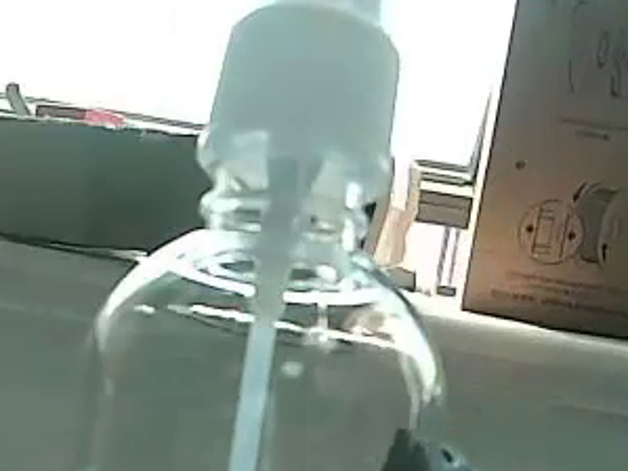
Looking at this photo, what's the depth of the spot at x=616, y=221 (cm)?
47.0 centimetres
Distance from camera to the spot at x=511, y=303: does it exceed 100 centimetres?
no
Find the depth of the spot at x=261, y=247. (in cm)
11.1 centimetres
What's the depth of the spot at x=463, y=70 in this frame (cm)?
90.3 centimetres
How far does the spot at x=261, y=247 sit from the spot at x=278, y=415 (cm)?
2.0 centimetres
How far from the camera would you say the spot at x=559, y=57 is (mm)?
472 millimetres
